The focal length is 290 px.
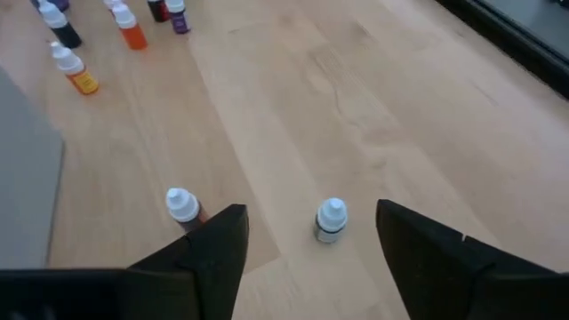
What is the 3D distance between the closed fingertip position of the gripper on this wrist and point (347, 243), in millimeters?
93

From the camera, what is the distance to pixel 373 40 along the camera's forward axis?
30.9 cm

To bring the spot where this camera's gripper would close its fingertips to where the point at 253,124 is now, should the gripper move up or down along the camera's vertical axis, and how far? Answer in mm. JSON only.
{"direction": "up", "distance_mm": 52}

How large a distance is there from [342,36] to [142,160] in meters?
0.240

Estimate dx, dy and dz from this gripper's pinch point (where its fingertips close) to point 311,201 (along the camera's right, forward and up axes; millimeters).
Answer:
(8, 98, -9)

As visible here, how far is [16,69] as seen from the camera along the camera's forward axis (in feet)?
0.935

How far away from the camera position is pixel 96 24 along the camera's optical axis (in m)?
0.327

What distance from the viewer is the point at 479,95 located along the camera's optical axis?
0.265 m

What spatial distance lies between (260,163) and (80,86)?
0.183 metres

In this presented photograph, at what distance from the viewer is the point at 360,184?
21.5 centimetres

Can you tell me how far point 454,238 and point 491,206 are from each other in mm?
168

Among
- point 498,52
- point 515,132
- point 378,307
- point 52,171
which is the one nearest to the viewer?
point 378,307

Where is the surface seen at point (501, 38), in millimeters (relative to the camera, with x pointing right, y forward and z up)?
(233, 306, 134)

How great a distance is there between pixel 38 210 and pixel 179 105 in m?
0.129

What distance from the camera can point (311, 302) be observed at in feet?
0.560

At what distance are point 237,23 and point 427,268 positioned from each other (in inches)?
12.87

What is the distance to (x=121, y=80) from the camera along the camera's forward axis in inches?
10.88

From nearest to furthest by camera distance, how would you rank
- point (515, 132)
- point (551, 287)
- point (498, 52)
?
point (551, 287) → point (515, 132) → point (498, 52)

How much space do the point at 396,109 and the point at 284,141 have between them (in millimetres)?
105

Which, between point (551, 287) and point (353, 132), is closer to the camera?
point (551, 287)

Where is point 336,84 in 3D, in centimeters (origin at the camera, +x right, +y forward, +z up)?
(4.8, 27.3, 7.5)

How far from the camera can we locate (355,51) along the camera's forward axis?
0.983ft

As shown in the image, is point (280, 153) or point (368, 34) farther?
point (368, 34)

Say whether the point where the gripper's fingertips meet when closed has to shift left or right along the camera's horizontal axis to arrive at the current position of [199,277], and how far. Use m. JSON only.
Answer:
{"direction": "left", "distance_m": 0.028}

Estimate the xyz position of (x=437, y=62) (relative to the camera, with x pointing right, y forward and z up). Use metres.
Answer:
(0.155, 0.290, 0.102)

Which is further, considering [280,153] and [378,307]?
[280,153]

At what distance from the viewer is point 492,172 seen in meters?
0.220
